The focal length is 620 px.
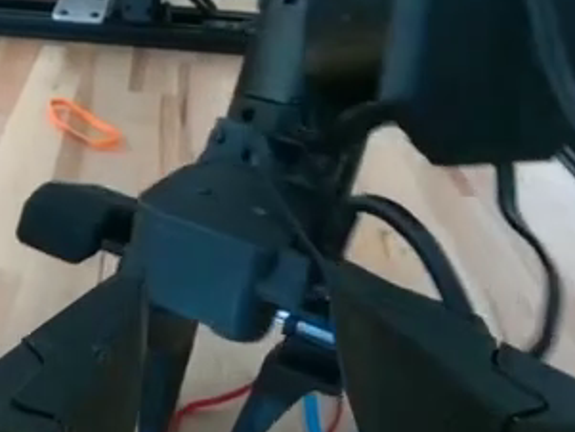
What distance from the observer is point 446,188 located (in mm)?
485

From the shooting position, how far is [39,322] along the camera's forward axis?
306mm

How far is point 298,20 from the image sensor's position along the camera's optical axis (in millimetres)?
227

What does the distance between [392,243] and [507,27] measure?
262 millimetres

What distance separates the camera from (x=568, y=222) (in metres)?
0.477

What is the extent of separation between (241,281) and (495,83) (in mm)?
85

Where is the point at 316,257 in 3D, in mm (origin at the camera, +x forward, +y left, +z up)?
(182, -7, -12)

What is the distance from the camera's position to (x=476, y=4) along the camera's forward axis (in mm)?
160

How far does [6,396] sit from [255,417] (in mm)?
196

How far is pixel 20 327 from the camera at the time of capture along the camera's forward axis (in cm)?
30.1

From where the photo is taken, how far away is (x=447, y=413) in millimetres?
75

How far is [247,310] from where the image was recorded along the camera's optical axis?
18.0cm

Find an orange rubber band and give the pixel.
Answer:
(83, 119)

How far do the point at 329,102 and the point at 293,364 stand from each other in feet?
0.315

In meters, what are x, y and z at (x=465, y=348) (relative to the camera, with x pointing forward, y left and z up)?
(0.079, -0.021, -0.016)

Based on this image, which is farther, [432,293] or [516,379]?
[432,293]

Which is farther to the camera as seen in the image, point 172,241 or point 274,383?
point 274,383

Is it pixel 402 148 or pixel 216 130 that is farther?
pixel 402 148
